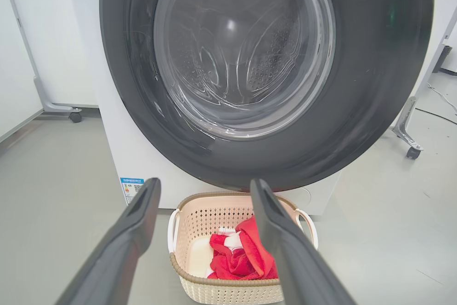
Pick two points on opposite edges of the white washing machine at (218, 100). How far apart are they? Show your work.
Physical size ≈ 51.8 cm
Opposite edges: (98, 100), (404, 100)
Apparent size = 404 - 98 = 306 px
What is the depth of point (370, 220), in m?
0.655
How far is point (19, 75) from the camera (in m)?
0.861
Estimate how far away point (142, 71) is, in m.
0.425
